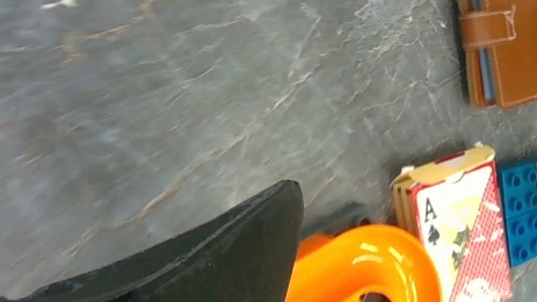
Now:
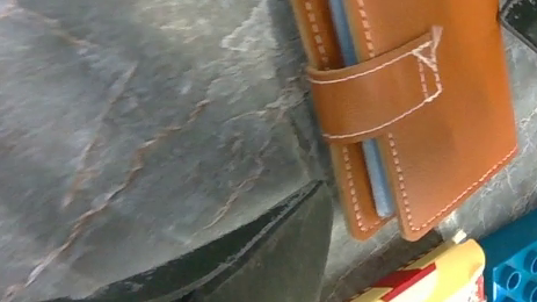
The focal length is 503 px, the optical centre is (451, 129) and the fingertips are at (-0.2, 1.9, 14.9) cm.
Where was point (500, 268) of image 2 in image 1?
[507, 173]
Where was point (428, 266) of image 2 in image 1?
[461, 153]
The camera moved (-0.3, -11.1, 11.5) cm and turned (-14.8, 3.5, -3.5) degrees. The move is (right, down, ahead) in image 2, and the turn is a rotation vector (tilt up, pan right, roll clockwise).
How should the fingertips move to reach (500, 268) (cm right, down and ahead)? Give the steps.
In image 1: (507, 173)
Lens distortion: small
With the camera's turn undone = (507, 173) rotated by (14.8, -3.5, 3.5) degrees = (478, 45)
Shift in y = 45 - 268 = -223 px
Pixels from centre = 45 - 129 = -84 px
Depth = (focal length × move down - pixels from centre × move ahead) / shift = (503 × (-11.1) - (-84) × 11.5) / (-223) = (-5583.3 - (-966)) / (-223) = -4617.3 / (-223) = 20.7 cm
Right of the camera = (x - centre x) × depth / focal length = (500 - 451) × 20.7 / 503 = 2.0 cm
Down from the camera = (y - centre y) × depth / focal length = (268 - 129) × 20.7 / 503 = 5.7 cm
Offset = (right, down, depth) - fingertips = (2.0, 5.7, 20.7) - (-0.2, 1.9, 14.9) = (2.2, 3.8, 5.8) cm
Would closing now pinch that exact spot? no
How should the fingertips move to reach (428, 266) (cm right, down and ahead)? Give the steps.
In image 1: (461, 153)
Lens distortion: small
With the camera's turn undone = (461, 153) rotated by (14.8, -3.5, 3.5) degrees = (433, 21)
Shift in y = 21 - 266 = -245 px
Pixels from centre = 21 - 129 = -108 px
Depth = (focal length × move down - pixels from centre × move ahead) / shift = (503 × (-11.1) - (-108) × 11.5) / (-245) = (-5583.3 - (-1242)) / (-245) = -4341.3 / (-245) = 17.7 cm
Right of the camera = (x - centre x) × depth / focal length = (428 - 451) × 17.7 / 503 = -0.8 cm
Down from the camera = (y - centre y) × depth / focal length = (266 - 129) × 17.7 / 503 = 4.8 cm
Offset = (right, down, depth) - fingertips = (-0.8, 4.8, 17.7) - (-0.2, 1.9, 14.9) = (-0.6, 2.9, 2.8) cm
Would closing now pinch that exact spot? no
